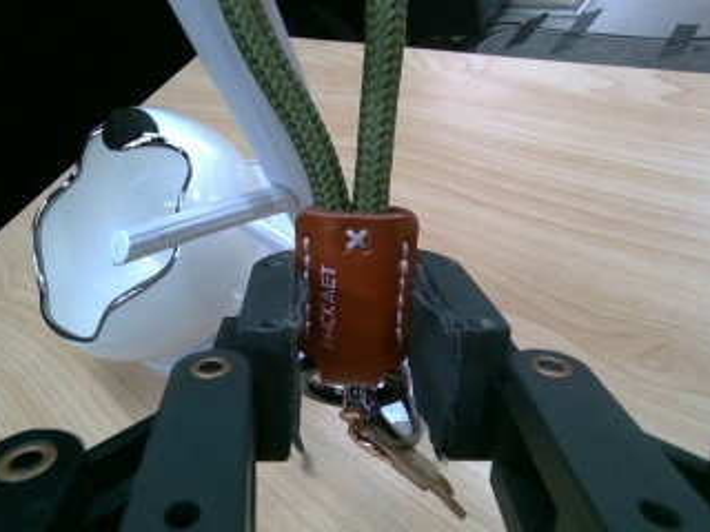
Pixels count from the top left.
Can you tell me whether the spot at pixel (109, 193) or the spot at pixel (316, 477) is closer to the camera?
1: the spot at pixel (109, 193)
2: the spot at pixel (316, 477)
2
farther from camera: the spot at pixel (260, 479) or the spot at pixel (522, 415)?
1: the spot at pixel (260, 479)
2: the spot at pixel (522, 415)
1
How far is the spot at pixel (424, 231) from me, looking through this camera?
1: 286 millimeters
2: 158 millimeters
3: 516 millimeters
1
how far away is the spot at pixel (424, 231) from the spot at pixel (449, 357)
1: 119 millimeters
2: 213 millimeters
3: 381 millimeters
2
